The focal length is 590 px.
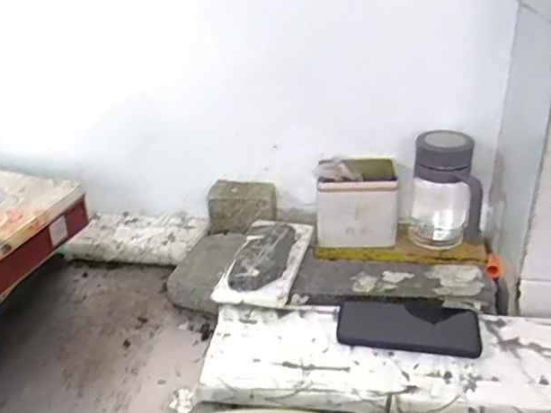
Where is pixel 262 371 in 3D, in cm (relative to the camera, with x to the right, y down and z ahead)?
(-1.5, 19.4, 69.8)

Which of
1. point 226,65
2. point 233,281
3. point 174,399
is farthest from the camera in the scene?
point 226,65

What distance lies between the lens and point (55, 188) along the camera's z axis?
2.754 ft

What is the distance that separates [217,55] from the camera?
942 mm

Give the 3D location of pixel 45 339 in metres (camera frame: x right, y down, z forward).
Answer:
(-0.322, 0.187, 0.815)

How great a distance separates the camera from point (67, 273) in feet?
3.138

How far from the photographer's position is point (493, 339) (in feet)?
2.422

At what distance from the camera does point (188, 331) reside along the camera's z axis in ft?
2.695

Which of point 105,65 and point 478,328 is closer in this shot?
point 478,328

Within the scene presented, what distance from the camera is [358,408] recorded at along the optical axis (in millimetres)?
665

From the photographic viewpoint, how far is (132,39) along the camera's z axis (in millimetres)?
989

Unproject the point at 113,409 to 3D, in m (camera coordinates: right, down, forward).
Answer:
(-0.190, 0.239, 0.687)

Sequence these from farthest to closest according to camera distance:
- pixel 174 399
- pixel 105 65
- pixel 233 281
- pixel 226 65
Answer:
pixel 105 65 → pixel 226 65 → pixel 233 281 → pixel 174 399

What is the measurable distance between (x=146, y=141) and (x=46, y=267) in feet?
0.949

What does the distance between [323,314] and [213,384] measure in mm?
185

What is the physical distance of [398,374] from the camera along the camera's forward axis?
0.683 m

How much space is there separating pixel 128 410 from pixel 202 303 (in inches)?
8.17

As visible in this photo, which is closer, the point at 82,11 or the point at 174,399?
the point at 174,399

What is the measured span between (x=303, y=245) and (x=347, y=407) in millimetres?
278

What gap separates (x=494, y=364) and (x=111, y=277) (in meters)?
0.579

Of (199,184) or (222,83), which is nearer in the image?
(222,83)

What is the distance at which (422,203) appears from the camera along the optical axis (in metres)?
0.964

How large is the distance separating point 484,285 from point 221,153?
1.575ft
